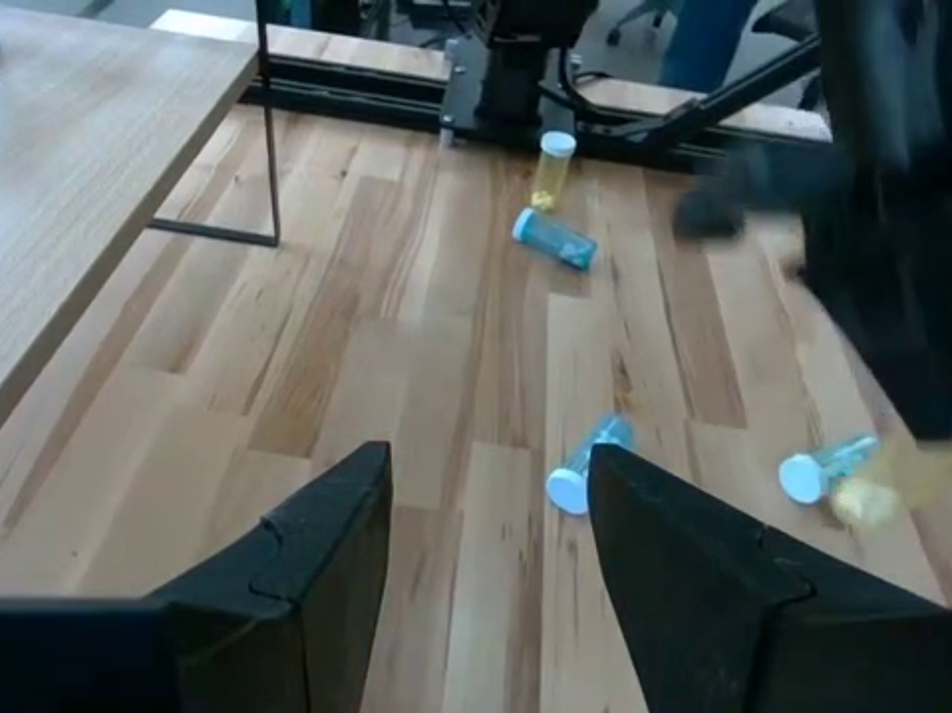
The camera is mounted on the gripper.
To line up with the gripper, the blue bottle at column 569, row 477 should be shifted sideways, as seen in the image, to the left.
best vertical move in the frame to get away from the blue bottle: up
